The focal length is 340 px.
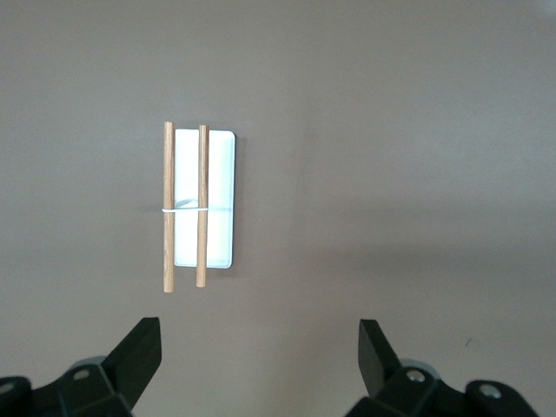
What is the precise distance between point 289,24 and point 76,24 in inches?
14.42

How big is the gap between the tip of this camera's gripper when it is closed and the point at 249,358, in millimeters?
523

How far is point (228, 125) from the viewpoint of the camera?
0.59 meters

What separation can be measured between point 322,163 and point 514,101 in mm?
349

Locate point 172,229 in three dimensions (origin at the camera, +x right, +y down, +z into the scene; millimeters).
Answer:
(-152, 25, 474)

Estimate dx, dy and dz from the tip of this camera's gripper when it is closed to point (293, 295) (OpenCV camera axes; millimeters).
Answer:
(33, 92, 459)

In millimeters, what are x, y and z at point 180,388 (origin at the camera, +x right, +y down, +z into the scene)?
(-195, 342, 648)

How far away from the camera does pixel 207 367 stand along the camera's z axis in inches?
25.26

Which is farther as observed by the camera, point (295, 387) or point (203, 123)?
point (295, 387)

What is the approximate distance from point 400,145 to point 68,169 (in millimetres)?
594

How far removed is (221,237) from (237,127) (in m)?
0.20

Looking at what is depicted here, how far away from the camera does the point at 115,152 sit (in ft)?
1.96

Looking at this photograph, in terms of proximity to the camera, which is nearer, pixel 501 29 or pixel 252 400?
pixel 501 29

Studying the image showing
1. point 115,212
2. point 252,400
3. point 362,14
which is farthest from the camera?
point 252,400

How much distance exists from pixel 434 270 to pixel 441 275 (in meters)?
0.02

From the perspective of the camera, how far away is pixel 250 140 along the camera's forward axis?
591 mm

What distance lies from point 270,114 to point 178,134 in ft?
0.54

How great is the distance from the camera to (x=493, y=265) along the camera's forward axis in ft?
2.01

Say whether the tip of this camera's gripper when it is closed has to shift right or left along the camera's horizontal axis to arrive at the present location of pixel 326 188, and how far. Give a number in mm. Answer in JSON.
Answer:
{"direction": "right", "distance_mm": 91}

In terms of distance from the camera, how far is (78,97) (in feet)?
1.92

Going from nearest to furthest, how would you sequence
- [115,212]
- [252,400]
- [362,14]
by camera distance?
1. [362,14]
2. [115,212]
3. [252,400]

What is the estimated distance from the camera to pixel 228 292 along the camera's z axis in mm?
623

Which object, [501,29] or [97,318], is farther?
[97,318]

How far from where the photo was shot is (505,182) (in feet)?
1.95

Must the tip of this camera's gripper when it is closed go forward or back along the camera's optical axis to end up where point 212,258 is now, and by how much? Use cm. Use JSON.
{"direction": "forward", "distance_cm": 44.2}

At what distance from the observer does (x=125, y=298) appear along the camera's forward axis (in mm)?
627

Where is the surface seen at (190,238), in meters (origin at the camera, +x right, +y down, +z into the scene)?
(-0.159, 0.046, 0.595)
